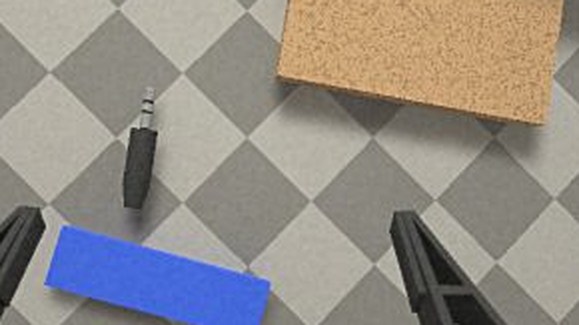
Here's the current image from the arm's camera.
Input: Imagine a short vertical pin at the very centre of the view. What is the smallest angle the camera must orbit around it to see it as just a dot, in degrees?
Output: 9 deg
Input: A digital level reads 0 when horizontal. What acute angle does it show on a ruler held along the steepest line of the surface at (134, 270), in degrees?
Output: 0 deg
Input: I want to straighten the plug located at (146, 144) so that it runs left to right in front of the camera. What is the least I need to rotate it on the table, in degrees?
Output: 82 deg
